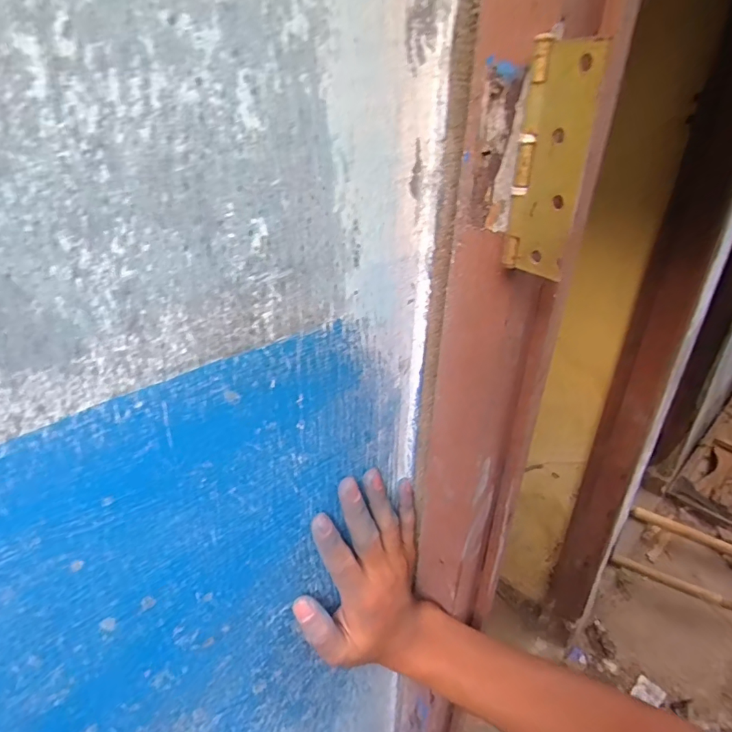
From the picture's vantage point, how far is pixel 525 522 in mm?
1602

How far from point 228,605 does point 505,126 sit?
301 mm

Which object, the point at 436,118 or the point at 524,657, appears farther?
the point at 524,657

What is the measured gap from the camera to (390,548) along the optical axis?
0.356 metres

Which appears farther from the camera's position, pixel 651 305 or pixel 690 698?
pixel 690 698

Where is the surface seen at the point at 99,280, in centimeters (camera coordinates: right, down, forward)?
(-9.4, -3.0, 16.8)

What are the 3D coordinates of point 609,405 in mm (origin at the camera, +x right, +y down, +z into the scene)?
(633, 102, 1243)

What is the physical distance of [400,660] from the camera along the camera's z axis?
1.220 feet

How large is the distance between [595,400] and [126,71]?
1420mm

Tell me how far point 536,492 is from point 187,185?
1571 mm

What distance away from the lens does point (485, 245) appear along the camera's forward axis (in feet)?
0.858

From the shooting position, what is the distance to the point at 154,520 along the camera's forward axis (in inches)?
8.74

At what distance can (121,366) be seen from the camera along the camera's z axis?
0.184 metres

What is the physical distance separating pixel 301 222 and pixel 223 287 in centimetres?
4.8

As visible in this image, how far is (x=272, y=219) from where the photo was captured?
0.686ft

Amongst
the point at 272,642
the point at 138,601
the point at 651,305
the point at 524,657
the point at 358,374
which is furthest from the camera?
the point at 651,305

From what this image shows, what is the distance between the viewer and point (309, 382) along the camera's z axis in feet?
0.860

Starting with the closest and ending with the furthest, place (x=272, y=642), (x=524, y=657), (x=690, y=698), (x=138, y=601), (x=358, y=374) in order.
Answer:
(x=138, y=601), (x=358, y=374), (x=272, y=642), (x=524, y=657), (x=690, y=698)

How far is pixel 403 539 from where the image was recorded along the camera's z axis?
37.7 cm

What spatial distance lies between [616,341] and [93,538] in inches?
50.35

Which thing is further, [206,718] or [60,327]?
[206,718]

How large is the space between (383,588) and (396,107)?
0.310m

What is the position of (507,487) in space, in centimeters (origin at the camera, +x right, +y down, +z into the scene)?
(10.9, 9.3, 36.6)
